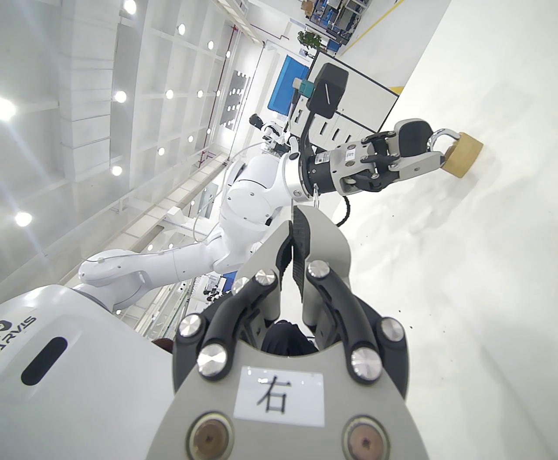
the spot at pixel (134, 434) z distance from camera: 10.1 in
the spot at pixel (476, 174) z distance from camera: 8.6 in
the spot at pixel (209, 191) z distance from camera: 225.5 in
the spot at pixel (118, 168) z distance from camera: 145.8 in
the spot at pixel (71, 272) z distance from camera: 137.9 in
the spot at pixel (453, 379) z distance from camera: 6.8 in
